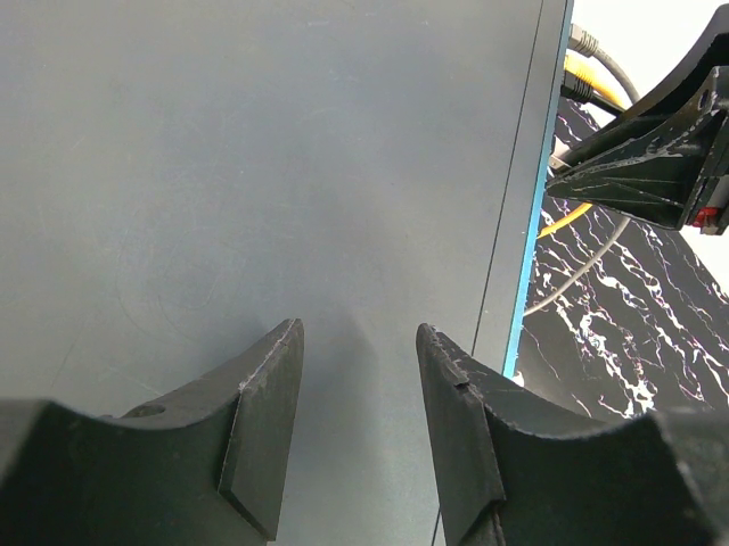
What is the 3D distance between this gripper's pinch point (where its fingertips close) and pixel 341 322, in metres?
0.037

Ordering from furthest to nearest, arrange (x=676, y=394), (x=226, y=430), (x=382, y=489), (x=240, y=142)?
(x=676, y=394), (x=240, y=142), (x=382, y=489), (x=226, y=430)

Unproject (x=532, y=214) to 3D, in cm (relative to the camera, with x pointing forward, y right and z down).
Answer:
(22.4, 8.4, -3.2)

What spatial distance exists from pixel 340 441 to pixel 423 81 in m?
0.183

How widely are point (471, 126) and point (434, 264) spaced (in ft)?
0.267

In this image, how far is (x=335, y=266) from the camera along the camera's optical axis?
0.192 metres

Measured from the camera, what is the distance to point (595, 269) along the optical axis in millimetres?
629

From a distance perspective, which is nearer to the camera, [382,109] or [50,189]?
[50,189]

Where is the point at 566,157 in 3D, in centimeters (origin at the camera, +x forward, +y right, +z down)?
(29.0, 13.2, -7.9)

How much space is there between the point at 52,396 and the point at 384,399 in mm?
121

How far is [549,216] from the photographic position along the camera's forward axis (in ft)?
2.092

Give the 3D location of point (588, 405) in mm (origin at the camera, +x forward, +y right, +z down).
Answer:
(557, 281, 163)

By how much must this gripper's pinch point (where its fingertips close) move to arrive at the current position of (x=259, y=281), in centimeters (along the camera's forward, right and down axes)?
(3.4, -4.2, -1.8)

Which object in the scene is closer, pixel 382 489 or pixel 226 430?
pixel 226 430

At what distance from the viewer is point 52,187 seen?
0.175 meters

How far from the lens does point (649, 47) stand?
0.673 m

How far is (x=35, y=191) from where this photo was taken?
17.3 centimetres

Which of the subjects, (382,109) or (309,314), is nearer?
(309,314)

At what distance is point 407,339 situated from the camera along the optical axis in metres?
0.190

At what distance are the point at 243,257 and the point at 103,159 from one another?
7.1 cm

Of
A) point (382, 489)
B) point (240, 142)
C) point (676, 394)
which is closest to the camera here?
point (382, 489)

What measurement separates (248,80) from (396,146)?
7.7 centimetres

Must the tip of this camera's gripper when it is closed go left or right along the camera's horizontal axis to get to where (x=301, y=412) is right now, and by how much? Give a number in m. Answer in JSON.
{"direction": "left", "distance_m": 0.023}

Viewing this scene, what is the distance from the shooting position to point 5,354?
6.08 inches

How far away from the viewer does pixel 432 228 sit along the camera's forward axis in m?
0.208

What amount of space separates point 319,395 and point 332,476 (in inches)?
1.19

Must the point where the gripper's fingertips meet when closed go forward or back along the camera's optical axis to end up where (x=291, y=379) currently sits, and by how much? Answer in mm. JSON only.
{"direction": "back", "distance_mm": 21}
